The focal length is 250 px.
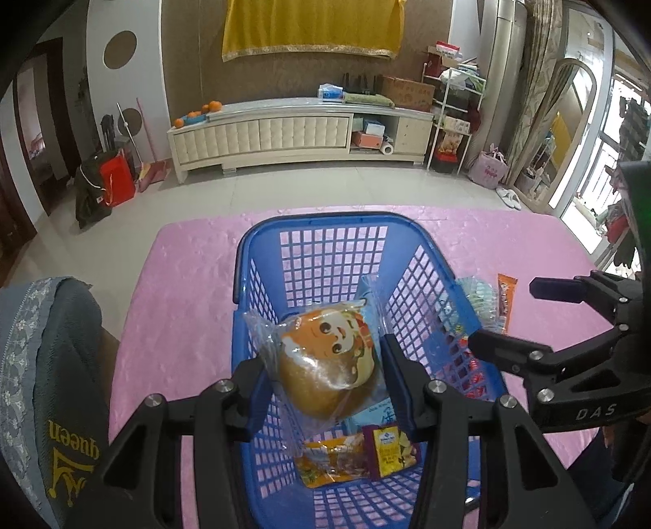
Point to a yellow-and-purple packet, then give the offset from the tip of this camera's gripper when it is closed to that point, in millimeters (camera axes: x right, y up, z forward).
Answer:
(391, 448), offset (57, -126, 51)

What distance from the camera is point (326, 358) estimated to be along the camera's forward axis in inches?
3.95

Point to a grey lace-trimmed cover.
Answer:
(18, 366)

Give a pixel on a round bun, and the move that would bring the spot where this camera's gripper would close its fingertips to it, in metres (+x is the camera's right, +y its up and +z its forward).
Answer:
[326,366], offset (-0.001, -0.004, -0.032)

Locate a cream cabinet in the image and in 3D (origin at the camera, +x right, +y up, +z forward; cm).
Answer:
(285,134), at (-25.8, 81.0, 129.3)

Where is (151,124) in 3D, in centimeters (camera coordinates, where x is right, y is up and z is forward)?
(-125.3, 104.5, 119.2)

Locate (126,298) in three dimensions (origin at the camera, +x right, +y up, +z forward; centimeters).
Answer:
(-85.0, -10.7, 78.5)

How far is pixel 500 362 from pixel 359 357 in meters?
0.085

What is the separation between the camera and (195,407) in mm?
68

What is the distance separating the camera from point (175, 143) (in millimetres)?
1125

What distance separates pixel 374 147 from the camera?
1.477m

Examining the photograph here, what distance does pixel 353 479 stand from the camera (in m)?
0.179

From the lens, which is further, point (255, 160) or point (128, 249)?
point (255, 160)

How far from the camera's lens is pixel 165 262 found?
1.176 ft

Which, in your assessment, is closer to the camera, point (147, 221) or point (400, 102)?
point (147, 221)

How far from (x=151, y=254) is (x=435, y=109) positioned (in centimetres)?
177.0

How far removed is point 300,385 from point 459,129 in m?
1.849

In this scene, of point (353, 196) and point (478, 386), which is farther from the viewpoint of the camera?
point (353, 196)

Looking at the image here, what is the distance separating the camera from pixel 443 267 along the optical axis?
0.693ft

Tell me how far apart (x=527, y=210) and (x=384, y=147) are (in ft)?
4.177

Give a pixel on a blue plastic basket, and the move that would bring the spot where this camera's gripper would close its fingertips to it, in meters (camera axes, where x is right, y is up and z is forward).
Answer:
(326,222), offset (-0.003, 0.083, 0.107)

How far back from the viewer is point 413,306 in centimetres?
27.1
